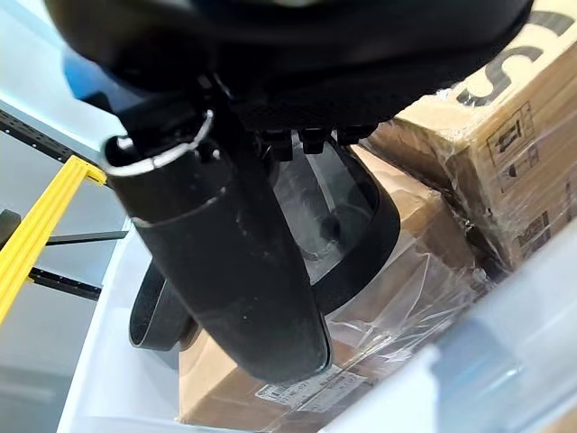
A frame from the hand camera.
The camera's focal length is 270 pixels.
As far as I can tell, pixel (329,342) is 9.0 cm from the camera.
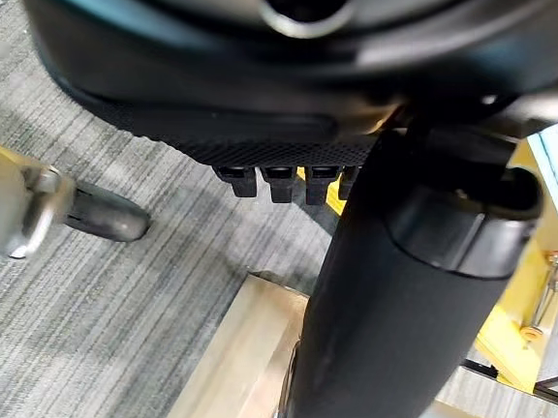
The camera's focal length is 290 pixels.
As far as I can tell, pixel (496,352) is 63.2 cm from the camera.
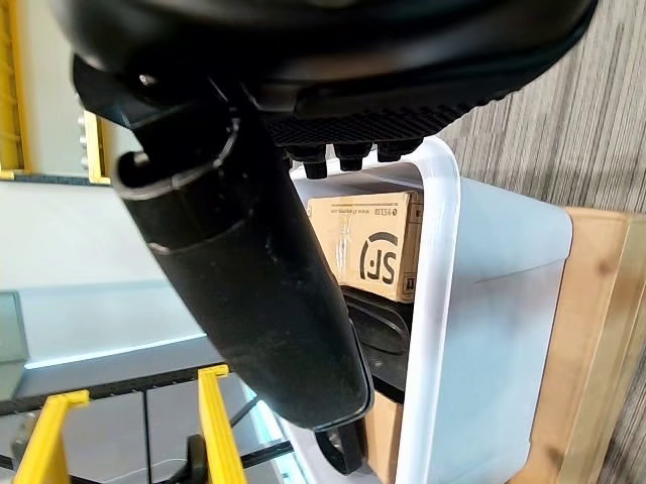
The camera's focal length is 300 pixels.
As far as I can tell, pixel (265,352) is 7.0 cm from the camera.
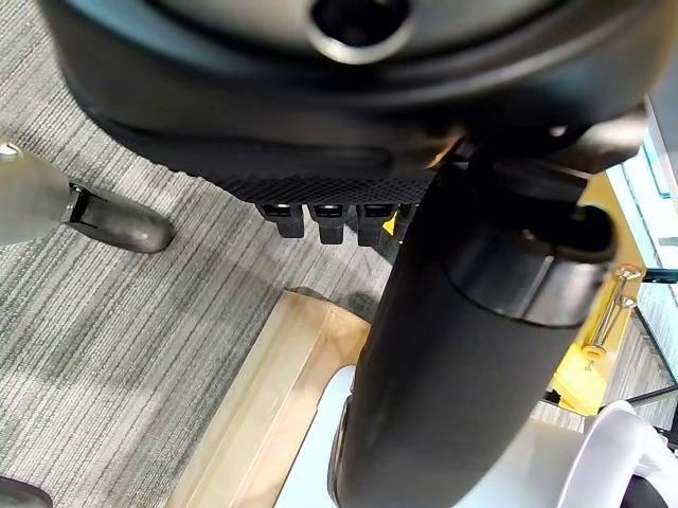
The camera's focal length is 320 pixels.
As far as I can tell, pixel (60,302) is 42.1 cm from the camera.
